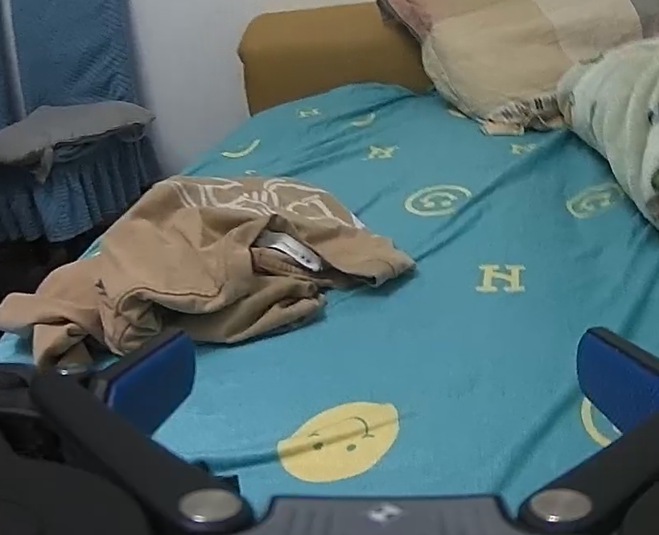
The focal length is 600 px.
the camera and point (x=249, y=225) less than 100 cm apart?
Yes
